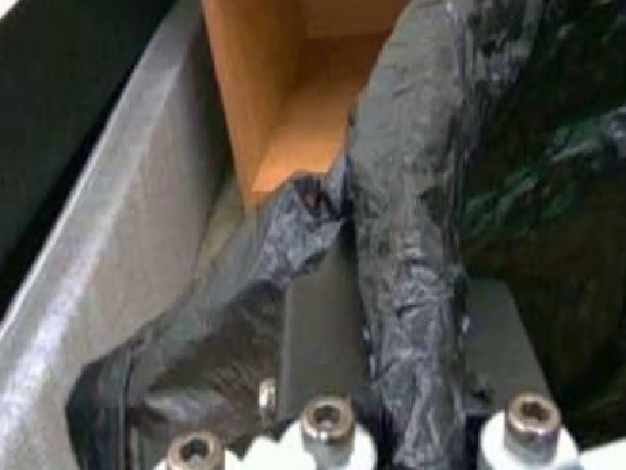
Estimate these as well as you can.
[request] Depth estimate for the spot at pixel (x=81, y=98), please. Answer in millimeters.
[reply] About 590 millimeters.
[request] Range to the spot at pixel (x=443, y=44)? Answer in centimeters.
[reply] About 12.6 centimeters.
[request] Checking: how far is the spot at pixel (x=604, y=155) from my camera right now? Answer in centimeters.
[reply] About 17.9 centimeters.
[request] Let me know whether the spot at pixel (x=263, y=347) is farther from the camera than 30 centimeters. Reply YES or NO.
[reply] NO.
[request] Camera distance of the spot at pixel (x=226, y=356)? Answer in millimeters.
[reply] About 143 millimeters.
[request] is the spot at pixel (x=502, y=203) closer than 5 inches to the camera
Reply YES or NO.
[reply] NO.
